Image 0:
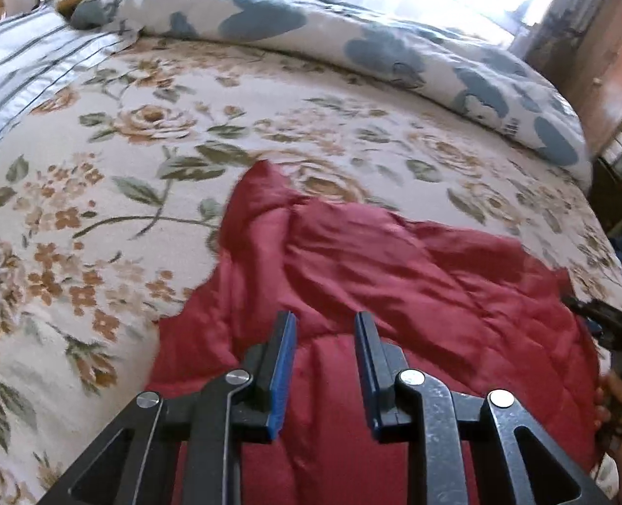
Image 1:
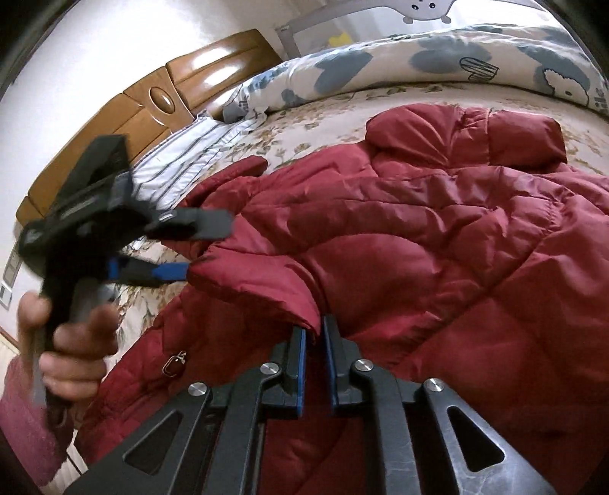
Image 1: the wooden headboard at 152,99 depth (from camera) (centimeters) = 71.8
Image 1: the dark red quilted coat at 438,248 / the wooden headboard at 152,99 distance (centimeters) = 125.8
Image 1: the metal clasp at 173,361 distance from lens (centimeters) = 16.9
